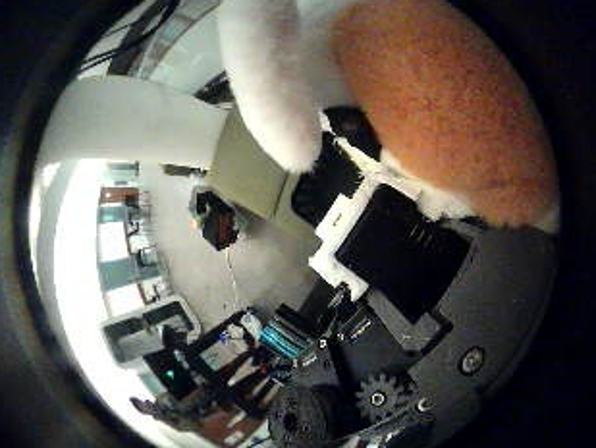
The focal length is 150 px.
Operator: Could you estimate how far the spot at (282, 327) is from the camera (metres)?
Robot: 0.34 m from the camera.
Operator: Could you estimate how far the spot at (230, 308) is from the camera (metres)?
Robot: 1.69 m, roughly.
Operator: What is the distance between the camera and the spot at (191, 172) (metres)?
Robot: Close to 1.64 m.
